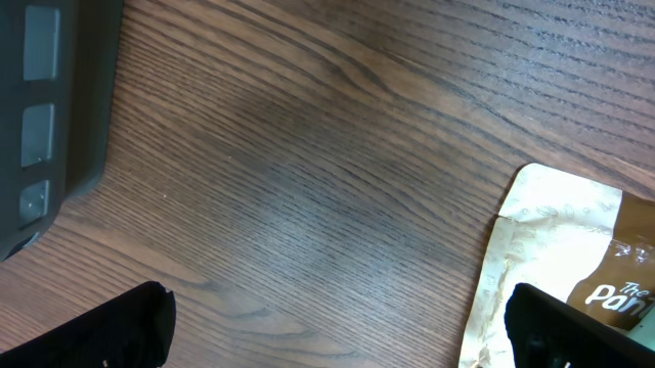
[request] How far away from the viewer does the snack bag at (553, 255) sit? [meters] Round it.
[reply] 0.15m
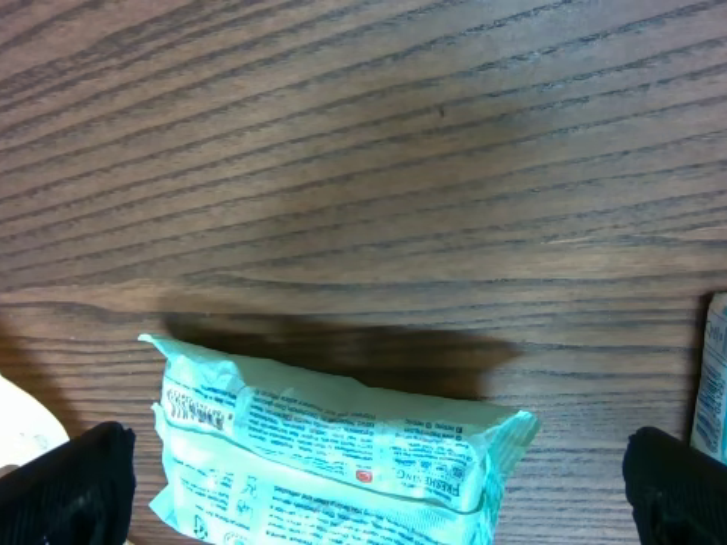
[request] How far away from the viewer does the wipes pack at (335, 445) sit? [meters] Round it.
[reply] 0.15m
